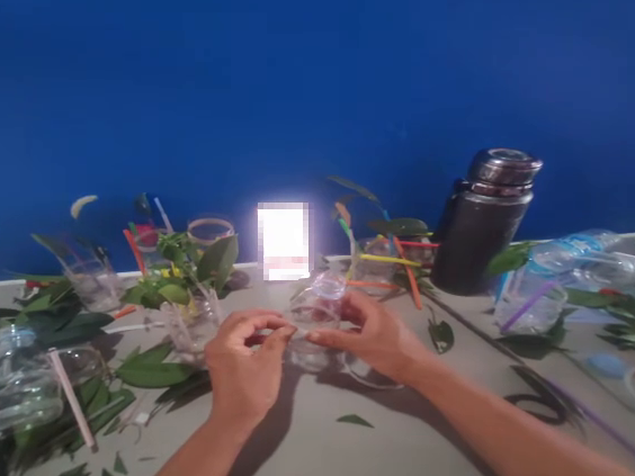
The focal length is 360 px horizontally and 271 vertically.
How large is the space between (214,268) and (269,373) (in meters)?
0.153

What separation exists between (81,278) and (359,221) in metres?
0.433

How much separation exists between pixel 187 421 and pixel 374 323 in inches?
9.28

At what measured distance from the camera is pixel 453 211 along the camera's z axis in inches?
18.45

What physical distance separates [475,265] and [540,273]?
15.6 cm

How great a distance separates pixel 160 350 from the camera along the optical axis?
1.425 feet

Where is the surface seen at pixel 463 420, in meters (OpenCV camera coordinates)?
(0.122, 0.205, 0.313)

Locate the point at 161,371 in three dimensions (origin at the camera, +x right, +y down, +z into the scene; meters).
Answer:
(-0.186, 0.211, 0.408)

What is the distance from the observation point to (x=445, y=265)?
1.782ft

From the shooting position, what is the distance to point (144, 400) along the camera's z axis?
14.76 inches

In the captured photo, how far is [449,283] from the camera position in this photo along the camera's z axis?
557 mm

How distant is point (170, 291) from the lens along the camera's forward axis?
0.332 metres

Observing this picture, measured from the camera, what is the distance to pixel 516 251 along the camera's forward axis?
45.3cm

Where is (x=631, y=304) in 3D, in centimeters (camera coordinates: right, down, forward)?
(42.2, 11.9, 52.1)

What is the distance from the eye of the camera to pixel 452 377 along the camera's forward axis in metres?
0.324

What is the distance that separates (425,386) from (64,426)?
36.1 centimetres

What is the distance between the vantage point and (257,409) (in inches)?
11.82
